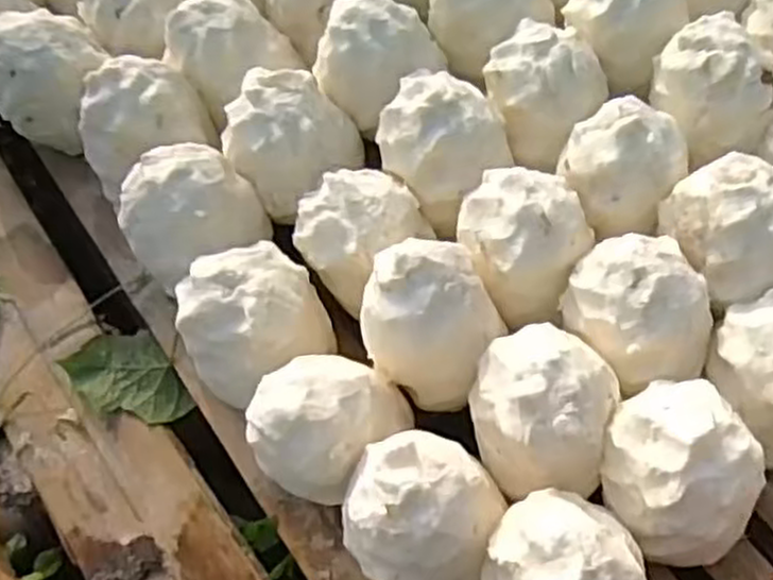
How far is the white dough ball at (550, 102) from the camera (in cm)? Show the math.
Endpoints: (591, 47), (511, 152)
Actual span ≈ 9.0 cm
Span in the image = √((591 − 511)² + (152 − 47)²) = 132 px
Focal length ≈ 830 px
Distance = focal length × actual span / span in the image = 830 × 9.0 / 132 = 56.6 cm
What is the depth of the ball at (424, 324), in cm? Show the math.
Endpoints: (433, 240), (433, 411)
Actual span ≈ 10.1 cm
Span in the image = 411 − 240 = 171 px
Distance = focal length × actual span / span in the image = 830 × 10.1 / 171 = 49.0 cm
